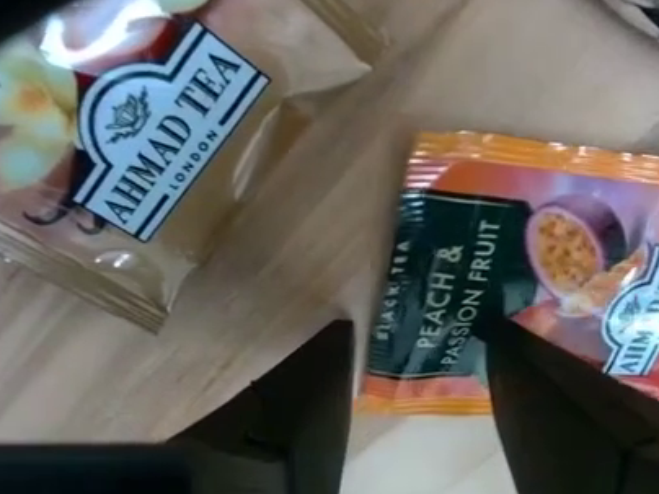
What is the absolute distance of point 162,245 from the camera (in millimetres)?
92

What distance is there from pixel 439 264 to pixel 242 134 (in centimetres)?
4.4

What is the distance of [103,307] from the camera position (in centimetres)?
9.4

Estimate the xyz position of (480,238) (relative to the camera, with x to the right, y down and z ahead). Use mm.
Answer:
(29, -2, 99)

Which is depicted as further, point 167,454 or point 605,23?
point 605,23

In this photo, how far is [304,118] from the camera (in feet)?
0.281

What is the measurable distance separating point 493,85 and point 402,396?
0.220 feet

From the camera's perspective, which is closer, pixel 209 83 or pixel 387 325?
pixel 209 83

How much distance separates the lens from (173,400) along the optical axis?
0.111 m

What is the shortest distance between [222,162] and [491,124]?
46 mm

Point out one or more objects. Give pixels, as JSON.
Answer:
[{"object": "clear-wrapped vanilla sachet", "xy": [111, 134]}]

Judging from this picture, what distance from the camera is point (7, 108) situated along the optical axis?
78mm

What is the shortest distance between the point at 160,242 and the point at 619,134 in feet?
0.276

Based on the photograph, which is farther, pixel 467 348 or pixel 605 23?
pixel 467 348

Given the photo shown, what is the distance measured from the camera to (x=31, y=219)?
88mm

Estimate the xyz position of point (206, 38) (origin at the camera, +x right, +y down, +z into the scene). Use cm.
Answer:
(-1.7, -3.0, 7.7)

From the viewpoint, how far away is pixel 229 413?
6.8 cm

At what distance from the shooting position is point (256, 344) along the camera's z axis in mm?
107
